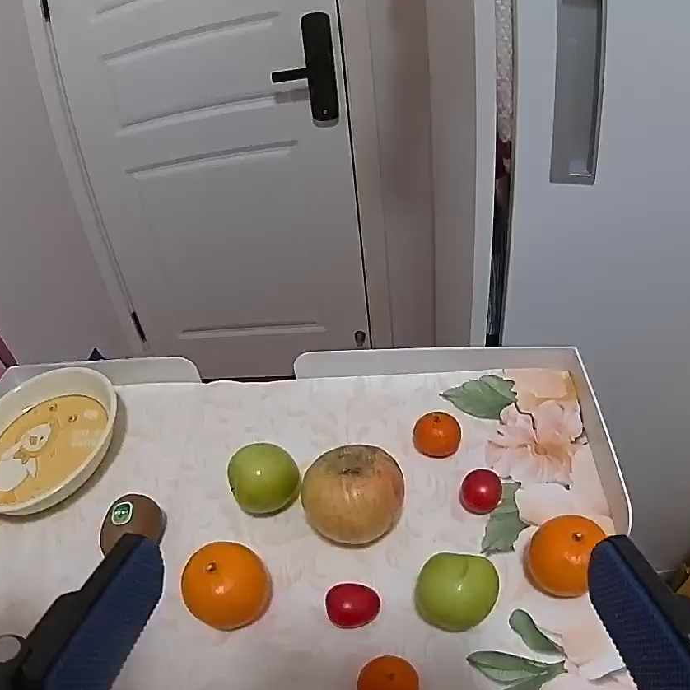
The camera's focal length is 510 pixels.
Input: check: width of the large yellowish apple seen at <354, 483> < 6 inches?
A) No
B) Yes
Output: B)
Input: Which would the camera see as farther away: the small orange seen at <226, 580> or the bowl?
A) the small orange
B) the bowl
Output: B)
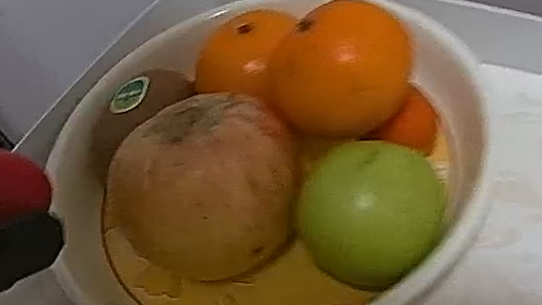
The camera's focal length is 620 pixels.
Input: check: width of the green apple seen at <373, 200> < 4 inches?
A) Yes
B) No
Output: A)
